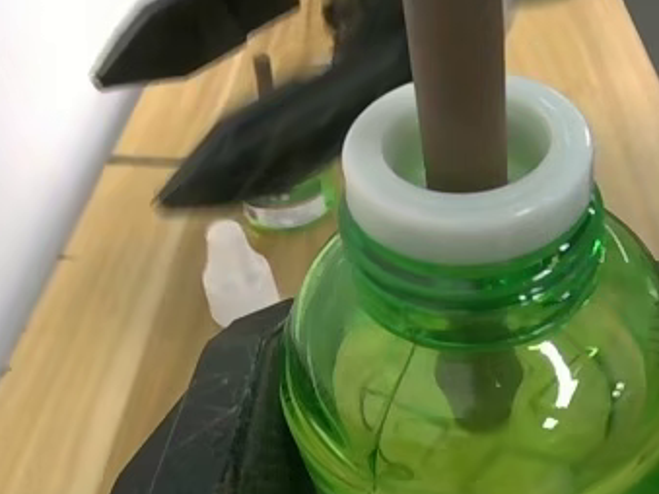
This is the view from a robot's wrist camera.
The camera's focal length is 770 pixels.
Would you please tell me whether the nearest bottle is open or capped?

The nearest bottle is open at the top.

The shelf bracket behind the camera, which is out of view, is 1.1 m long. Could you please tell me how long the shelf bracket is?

1.1 m

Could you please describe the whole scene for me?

A see-through green bottle with a white ring around its mouth is in the foreground, with a brown stick going down into its neck. Black gripper parts are close to it, and behind them are a pale bottle-shaped piece and another partly hidden green object. Everything is set over a light wooden surface.

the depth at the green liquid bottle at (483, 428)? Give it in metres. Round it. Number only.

0.07

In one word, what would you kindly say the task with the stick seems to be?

Inserting

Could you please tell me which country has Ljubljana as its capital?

Slovenia

